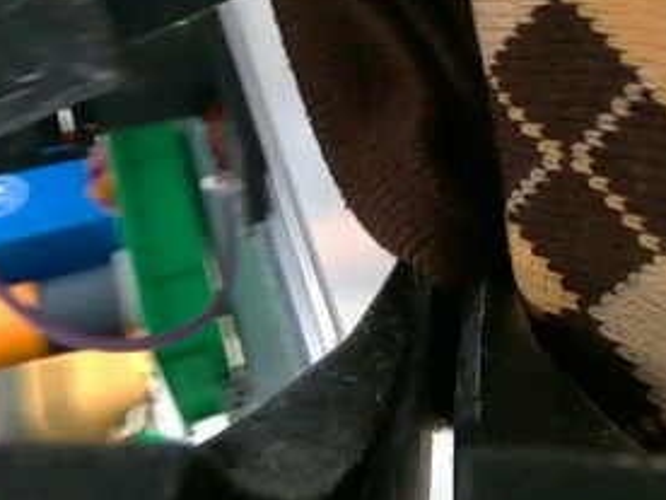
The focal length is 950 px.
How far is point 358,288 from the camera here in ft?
0.970

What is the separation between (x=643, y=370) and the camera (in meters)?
0.100

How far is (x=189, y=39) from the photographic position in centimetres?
48.2

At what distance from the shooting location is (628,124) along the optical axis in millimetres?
91

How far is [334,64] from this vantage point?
0.440 feet

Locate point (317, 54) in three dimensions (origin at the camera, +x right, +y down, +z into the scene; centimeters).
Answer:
(-0.2, -2.8, 13.5)

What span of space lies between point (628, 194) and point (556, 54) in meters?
0.017

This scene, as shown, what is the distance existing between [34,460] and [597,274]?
76 millimetres

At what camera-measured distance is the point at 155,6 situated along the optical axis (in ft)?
0.611

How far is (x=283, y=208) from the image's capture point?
0.419 metres

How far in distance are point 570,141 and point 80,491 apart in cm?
7.5

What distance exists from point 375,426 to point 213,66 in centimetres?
41.5

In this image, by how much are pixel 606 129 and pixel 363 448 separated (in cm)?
4.1

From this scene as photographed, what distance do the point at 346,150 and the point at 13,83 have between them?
0.048 meters

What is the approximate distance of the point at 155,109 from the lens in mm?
500

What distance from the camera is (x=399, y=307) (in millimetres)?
117

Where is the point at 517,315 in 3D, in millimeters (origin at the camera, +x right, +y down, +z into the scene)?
(22, 8, 114)

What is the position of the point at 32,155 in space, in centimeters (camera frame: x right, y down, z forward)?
(-14.2, -4.7, 48.2)
